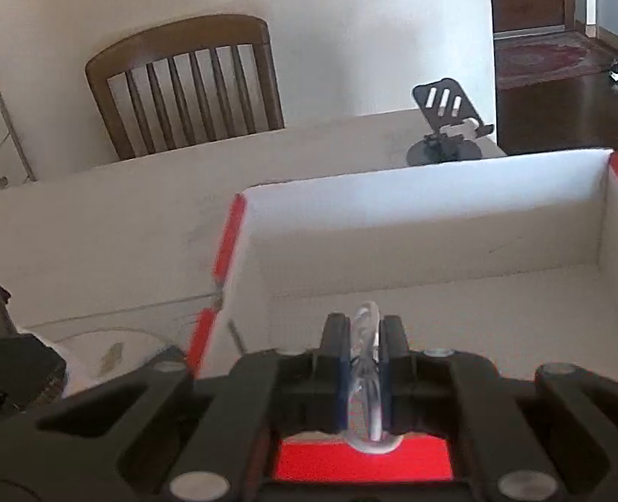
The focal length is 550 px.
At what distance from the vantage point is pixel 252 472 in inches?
2.53

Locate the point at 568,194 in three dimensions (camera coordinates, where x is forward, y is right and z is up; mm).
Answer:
(378, 190, 39)

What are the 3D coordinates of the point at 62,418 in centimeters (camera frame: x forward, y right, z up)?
(7.7, -3.8, -2.6)

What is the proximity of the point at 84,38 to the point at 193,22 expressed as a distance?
28.9 cm

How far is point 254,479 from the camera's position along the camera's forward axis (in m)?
0.064

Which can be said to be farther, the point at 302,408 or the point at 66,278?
the point at 66,278

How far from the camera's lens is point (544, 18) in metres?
2.791

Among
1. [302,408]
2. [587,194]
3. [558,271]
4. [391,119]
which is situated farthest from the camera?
[391,119]

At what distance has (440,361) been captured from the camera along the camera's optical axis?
0.323ft

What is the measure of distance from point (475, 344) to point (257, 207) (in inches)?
7.36

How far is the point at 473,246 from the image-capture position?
0.417 m

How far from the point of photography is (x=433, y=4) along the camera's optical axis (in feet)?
4.037

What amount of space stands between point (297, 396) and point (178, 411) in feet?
0.075

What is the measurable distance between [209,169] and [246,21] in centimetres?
64.1

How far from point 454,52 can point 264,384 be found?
4.525ft

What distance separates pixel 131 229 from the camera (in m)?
0.596

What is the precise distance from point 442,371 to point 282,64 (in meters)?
1.300

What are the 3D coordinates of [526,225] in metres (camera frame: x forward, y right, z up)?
(0.400, 0.164, 0.017)

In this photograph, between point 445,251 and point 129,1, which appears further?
point 129,1

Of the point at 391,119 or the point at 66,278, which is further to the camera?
the point at 391,119

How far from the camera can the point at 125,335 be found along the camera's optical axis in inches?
18.41

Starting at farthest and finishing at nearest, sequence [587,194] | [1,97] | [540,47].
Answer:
[540,47] > [1,97] > [587,194]

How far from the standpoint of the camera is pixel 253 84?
4.200 feet
